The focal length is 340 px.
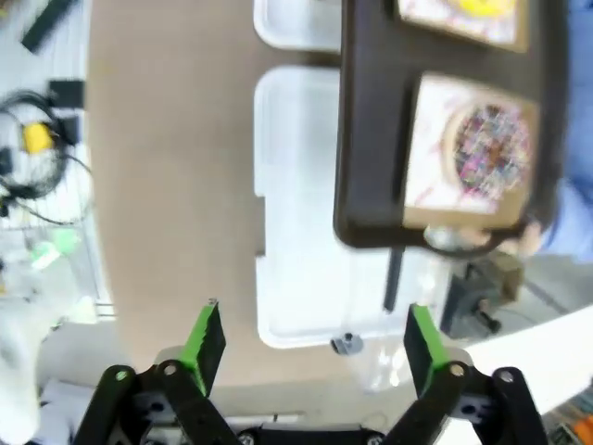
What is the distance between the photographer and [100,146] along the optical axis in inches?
16.85

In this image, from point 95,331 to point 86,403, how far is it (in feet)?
1.705

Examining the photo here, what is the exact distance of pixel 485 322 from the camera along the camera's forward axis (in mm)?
1209

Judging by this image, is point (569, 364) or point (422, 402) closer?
point (422, 402)

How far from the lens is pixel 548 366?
88.8 centimetres

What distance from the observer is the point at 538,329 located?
779 millimetres

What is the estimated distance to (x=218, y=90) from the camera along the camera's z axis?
1.422ft

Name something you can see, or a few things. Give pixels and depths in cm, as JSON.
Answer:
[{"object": "sprinkled donut", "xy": [486, 149], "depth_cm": 28.0}, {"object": "tray", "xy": [371, 139], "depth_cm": 27.3}]

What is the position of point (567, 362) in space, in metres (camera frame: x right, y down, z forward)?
(1.059, 0.513, 0.928)

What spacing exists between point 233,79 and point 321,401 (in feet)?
4.917

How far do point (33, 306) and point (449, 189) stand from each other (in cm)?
65.5

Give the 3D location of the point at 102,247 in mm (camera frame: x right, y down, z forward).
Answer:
(-316, 26, 480)

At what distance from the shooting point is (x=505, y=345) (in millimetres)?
762

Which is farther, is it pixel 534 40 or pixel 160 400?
pixel 534 40

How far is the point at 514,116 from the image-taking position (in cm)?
27.4

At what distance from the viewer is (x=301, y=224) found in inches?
20.31

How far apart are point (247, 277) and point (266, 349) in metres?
0.161

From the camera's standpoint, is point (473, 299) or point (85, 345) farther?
point (85, 345)
